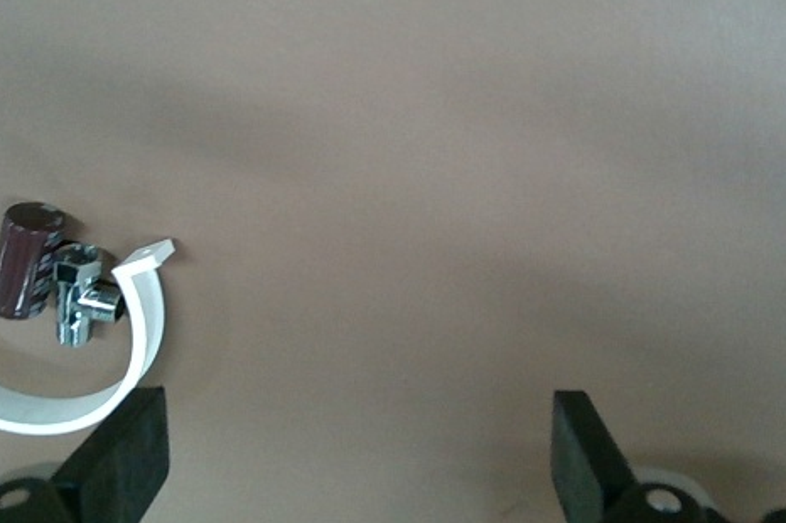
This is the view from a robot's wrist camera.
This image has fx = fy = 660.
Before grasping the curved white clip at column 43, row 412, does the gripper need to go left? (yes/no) yes
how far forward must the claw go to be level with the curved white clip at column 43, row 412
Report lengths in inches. approx. 8.9 in
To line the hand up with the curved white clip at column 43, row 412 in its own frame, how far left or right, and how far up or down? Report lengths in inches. 8.3 in to the left; 4.0 in down
